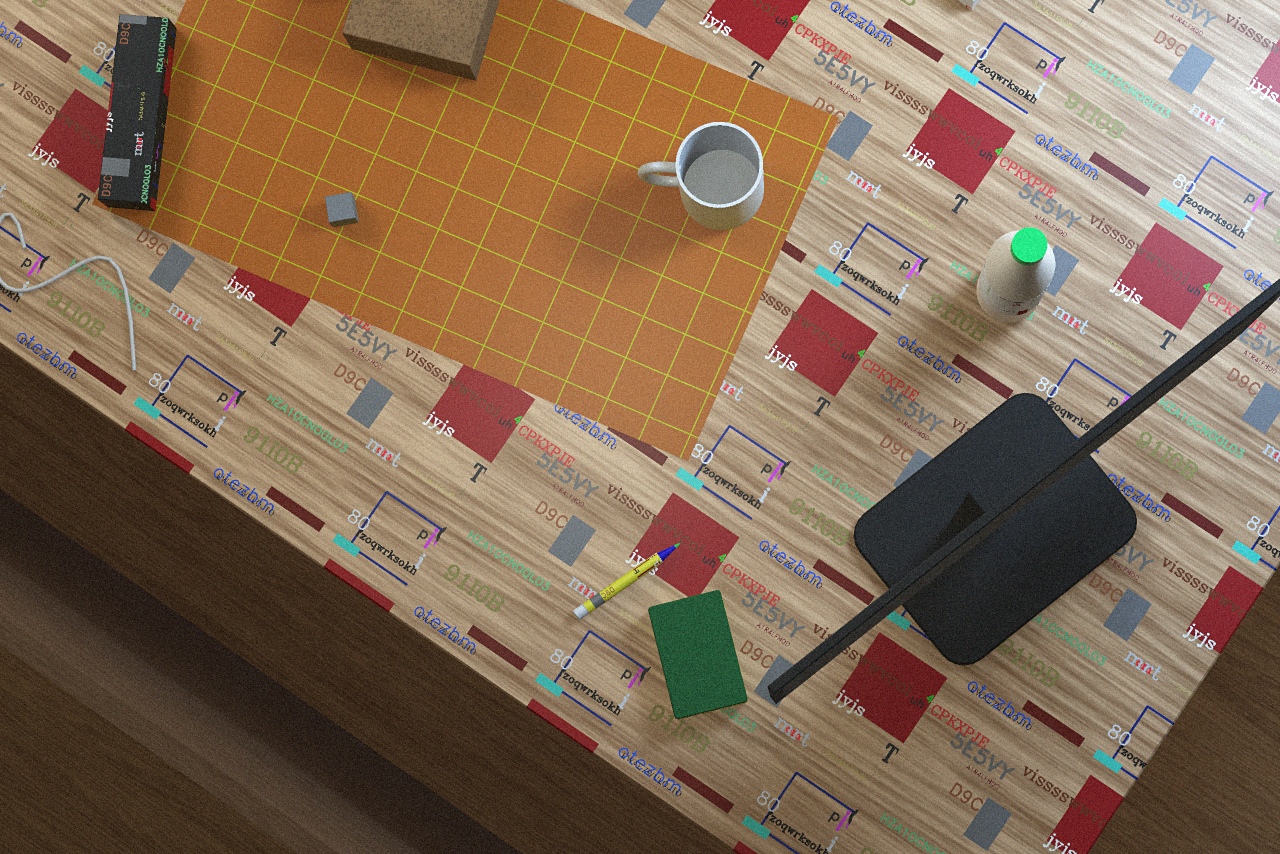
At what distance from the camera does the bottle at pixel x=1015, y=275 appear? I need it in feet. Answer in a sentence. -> I'd say 8.1 ft.
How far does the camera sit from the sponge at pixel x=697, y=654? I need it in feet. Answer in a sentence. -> Its depth is about 8.5 ft.
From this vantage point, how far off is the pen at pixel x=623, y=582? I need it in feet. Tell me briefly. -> Maybe 8.6 ft.
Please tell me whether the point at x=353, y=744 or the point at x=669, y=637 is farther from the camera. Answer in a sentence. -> It's the point at x=353, y=744.
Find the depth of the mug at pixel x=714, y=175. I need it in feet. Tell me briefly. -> Approximately 8.7 ft.
